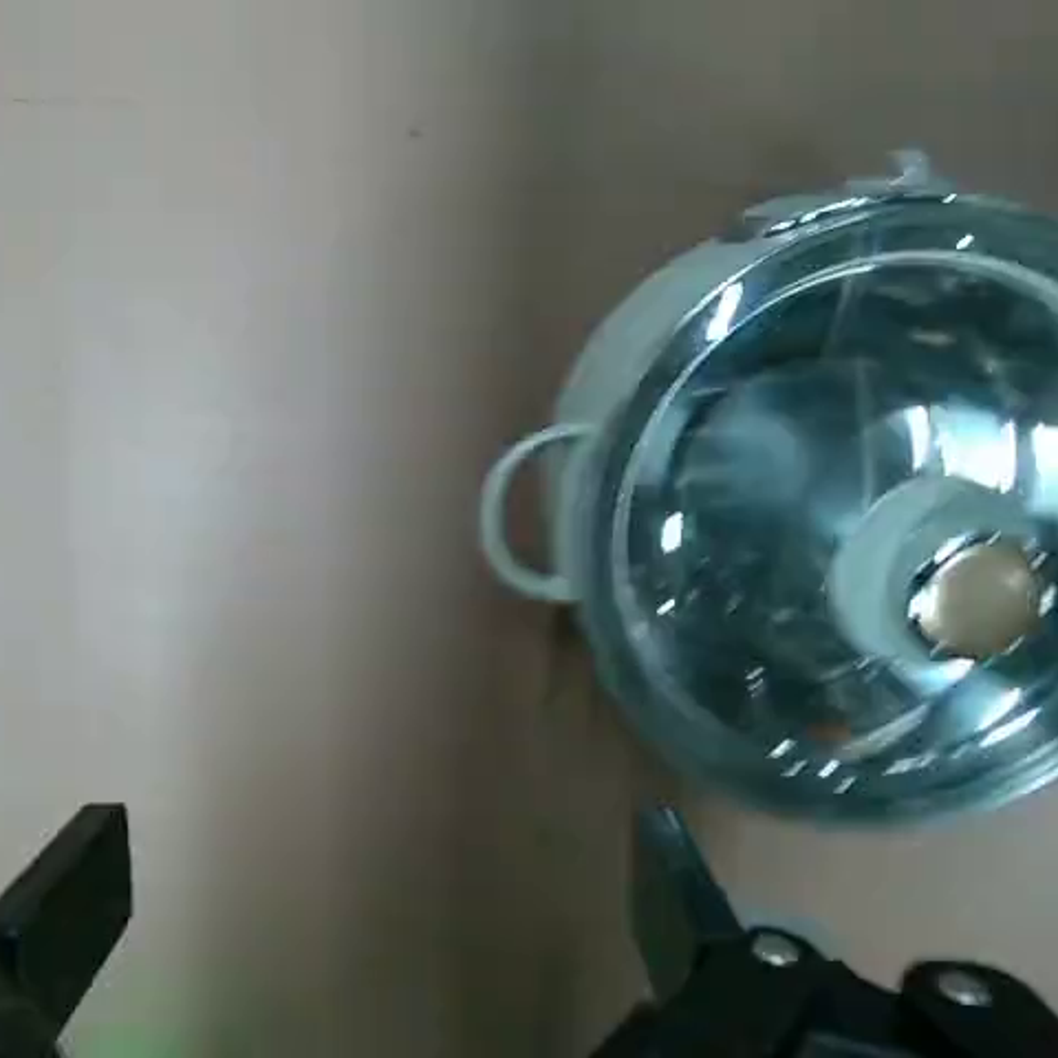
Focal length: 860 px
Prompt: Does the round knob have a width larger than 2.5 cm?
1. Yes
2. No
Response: 1.

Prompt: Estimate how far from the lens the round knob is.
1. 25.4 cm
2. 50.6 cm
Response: 1.

